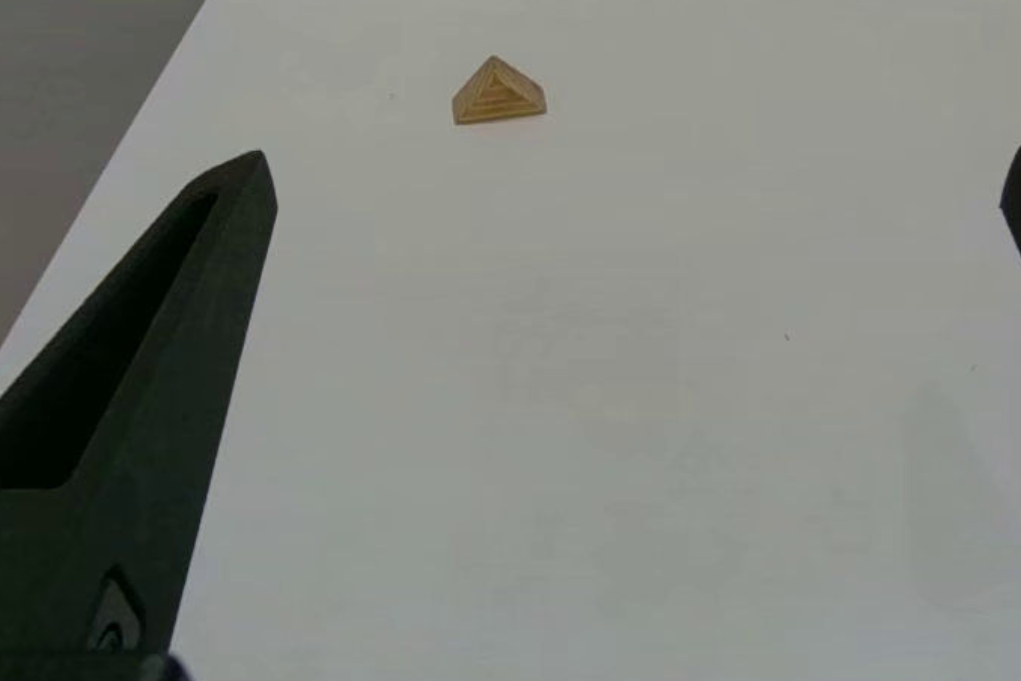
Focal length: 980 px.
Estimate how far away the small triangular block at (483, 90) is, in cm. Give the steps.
True span ~ 4.3 cm
Opposite edges: (455, 94), (536, 83)
Apparent span = sqrt((536 - 455)**2 + (94 - 83)**2) = 82 px
Depth = focal length * true span / apparent span = 980 * 4.3 / 82 = 51.4 cm
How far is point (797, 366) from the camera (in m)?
0.370
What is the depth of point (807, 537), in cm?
31.5
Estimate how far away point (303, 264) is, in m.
0.429
